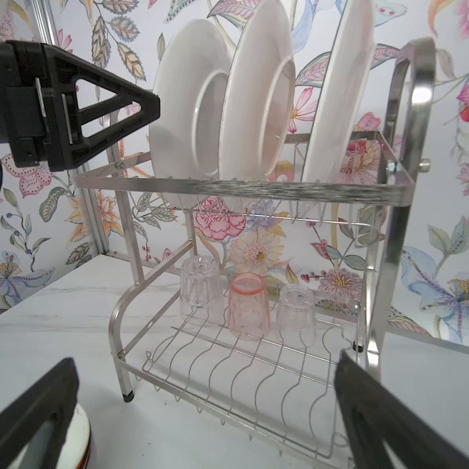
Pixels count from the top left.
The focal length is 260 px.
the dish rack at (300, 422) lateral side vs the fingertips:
Right
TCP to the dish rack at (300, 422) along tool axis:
14 cm
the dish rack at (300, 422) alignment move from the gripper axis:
13 cm right, 30 cm down
